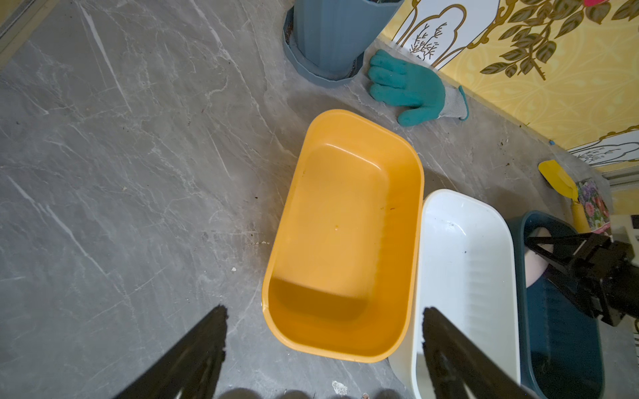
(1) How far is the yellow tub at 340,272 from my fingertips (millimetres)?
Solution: It's 203 millimetres.
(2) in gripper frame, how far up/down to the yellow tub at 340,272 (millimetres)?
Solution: Go 129 millimetres down.
